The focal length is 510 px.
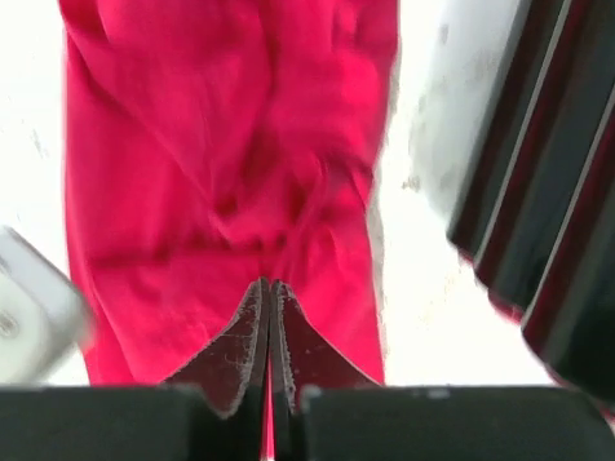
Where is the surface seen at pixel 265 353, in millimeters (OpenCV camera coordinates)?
(-8, 23, 94)

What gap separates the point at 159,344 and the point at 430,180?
0.183 m

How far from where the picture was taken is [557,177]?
0.588 feet

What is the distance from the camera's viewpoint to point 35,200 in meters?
0.309

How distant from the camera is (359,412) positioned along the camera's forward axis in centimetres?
3.3

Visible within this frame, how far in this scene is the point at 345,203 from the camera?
280 mm

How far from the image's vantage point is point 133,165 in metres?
0.278

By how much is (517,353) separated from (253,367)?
10.52 inches

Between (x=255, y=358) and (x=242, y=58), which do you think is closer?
(x=255, y=358)

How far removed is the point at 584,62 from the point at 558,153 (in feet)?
0.099

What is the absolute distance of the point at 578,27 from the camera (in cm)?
17.5

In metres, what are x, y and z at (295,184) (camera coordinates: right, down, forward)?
(-0.007, -0.025, 0.273)

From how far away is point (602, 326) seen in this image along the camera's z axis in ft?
0.471

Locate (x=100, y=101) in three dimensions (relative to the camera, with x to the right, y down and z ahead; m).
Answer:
(-0.115, -0.071, 0.271)

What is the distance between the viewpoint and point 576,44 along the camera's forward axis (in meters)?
0.175

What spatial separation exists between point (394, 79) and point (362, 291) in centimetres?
12.0

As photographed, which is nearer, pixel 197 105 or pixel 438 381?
pixel 197 105

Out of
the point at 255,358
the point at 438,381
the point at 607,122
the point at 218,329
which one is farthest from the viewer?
the point at 438,381

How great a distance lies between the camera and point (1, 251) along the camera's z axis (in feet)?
0.466

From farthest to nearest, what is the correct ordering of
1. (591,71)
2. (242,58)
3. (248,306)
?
(242,58) → (591,71) → (248,306)

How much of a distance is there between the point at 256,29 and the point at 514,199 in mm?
151

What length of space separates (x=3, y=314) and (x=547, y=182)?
0.594 feet

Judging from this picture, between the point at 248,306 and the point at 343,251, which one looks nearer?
the point at 248,306
